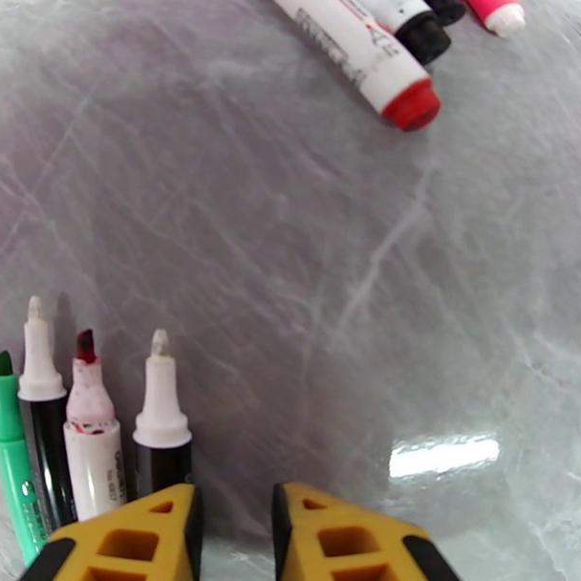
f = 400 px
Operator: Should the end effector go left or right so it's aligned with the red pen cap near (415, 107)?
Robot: right
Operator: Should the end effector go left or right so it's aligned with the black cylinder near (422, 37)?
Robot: right
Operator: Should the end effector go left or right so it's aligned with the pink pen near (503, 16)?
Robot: right
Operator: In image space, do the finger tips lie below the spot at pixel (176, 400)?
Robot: yes
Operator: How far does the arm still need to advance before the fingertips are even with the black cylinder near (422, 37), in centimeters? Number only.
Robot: 3.6
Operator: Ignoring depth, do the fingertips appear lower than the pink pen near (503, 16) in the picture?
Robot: yes
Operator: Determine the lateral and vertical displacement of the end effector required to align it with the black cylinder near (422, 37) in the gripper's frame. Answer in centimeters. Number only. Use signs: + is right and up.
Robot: (4.2, 10.8)
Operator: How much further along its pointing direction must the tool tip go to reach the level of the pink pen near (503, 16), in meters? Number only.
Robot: 0.038
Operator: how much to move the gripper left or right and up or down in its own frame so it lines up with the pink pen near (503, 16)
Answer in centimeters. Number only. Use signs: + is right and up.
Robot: (7.1, 12.4)
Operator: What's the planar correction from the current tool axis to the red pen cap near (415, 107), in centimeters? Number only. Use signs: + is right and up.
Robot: (3.7, 8.8)
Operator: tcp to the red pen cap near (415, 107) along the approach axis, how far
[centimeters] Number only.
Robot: 2.8
